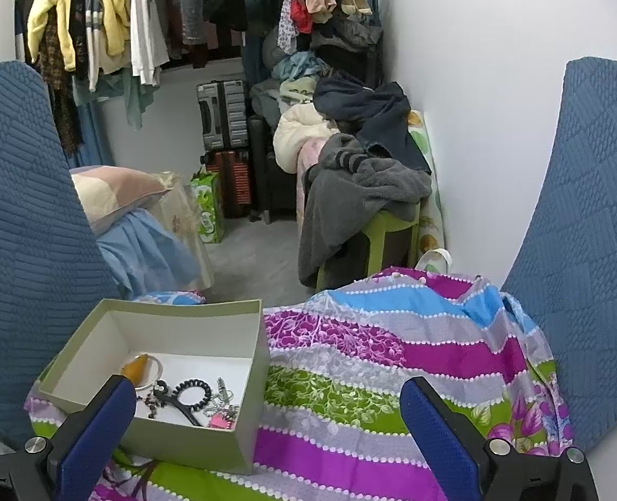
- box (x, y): x=194, y=445
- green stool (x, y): x=380, y=234
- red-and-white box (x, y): No red-and-white box in this image
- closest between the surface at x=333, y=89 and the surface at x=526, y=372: The surface at x=526, y=372
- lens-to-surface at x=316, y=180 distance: 100.9cm
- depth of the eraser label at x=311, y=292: Not in the image
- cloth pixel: x=370, y=370
